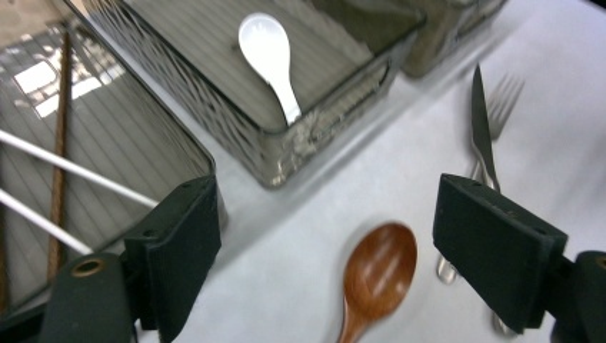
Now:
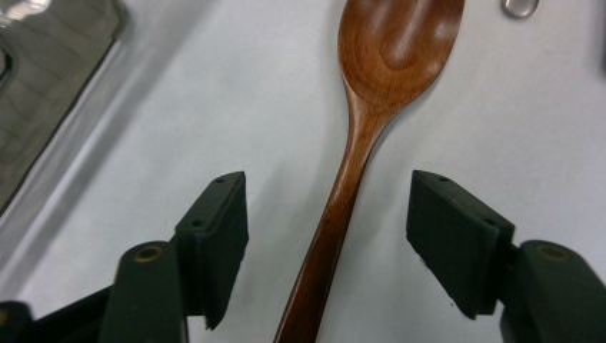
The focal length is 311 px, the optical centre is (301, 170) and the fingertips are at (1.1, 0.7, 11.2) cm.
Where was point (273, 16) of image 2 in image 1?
[309, 242]
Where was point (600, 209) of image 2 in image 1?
out of view
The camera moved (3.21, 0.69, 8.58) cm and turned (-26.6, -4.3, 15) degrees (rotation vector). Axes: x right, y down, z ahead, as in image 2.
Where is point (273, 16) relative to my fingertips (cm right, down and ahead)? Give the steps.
In image 1: (309, 242)
Lens distortion: small
Without the rotation = (309, 242) rotated by (26.6, 4.3, -15) degrees = (332, 89)
Disparity in y = 89 - 16 = 73 px
Pixels from centre = 89 - 170 = -81 px
Depth = (focal length × move down - pixels from centre × move ahead) / disparity = (311 × 0.69 - (-81) × 8.58) / 73 = (214.59 - (-694.98)) / 73 = 909.57 / 73 = 12.5 cm
Right of the camera = (x - centre x) × depth / focal length = (273 - 301) × 12.5 / 311 = -1.1 cm
Down from the camera = (y - centre y) × depth / focal length = (16 - 170) × 12.5 / 311 = -6.2 cm
Offset = (right, down, depth) - fingertips = (-1.1, -6.2, 12.5) - (1.1, 0.7, 11.2) = (-2.2, -6.9, 1.3) cm
Between the fingers? no
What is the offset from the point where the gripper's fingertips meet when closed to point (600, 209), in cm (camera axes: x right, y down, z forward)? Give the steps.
In image 1: out of view, so can't triangulate
Estimated depth ≈ 11.8 cm
Right of the camera ≈ 11.5 cm
Down from the camera ≈ 1.5 cm
Offset = (right, down, depth) - fingertips = (11.5, 1.5, 11.8) - (1.1, 0.7, 11.2) = (10.4, 0.8, 0.6) cm
Between the fingers? no
